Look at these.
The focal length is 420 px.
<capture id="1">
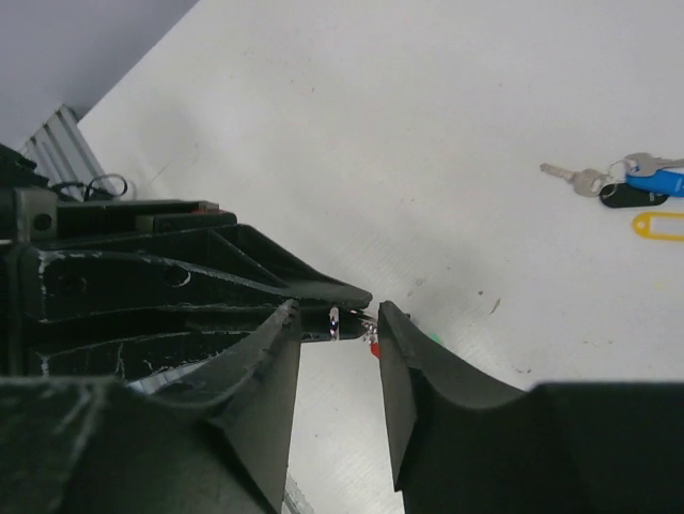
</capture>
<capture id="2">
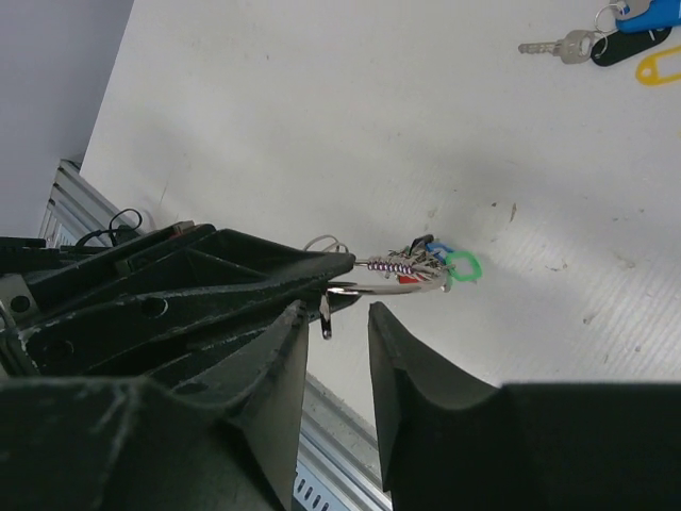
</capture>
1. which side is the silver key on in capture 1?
right
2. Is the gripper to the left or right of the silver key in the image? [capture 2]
left
